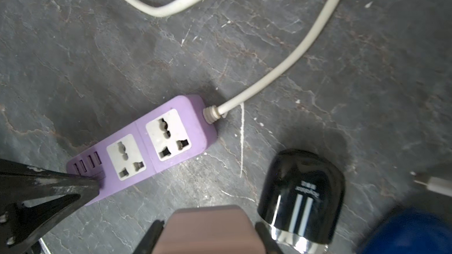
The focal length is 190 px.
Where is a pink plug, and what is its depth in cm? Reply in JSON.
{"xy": [208, 243], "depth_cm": 6.9}
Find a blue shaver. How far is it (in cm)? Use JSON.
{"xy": [425, 252], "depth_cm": 12.3}
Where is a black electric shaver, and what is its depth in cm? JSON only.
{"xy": [302, 197], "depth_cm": 13.9}
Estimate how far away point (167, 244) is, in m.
0.070
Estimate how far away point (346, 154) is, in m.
0.158
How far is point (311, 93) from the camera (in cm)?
15.9
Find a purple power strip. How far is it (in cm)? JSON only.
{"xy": [173, 138], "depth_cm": 16.4}
